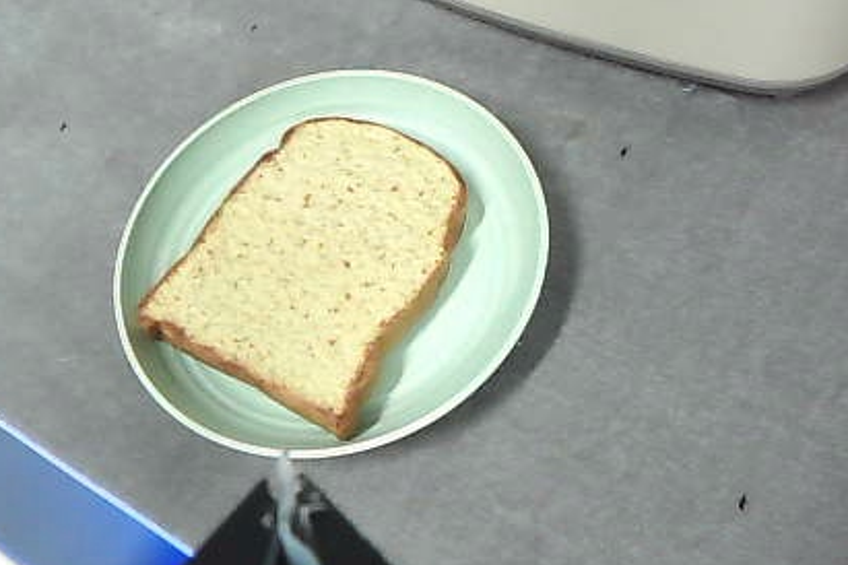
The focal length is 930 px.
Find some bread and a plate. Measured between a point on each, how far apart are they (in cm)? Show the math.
Bread: pixel (318, 258), depth ≈ 41.3 cm
Plate: pixel (473, 324), depth ≈ 40.4 cm
Offset in the image plane ≈ 7.3 cm
Depth offset = 41.3 - 40.4 = 0.9 cm
Straight-line distance = √(offset in the image plane² + depth offset²) = √(7.3² + 0.9²) = 7.4 cm
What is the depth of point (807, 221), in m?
0.39
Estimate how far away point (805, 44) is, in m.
0.37
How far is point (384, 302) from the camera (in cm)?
39.5
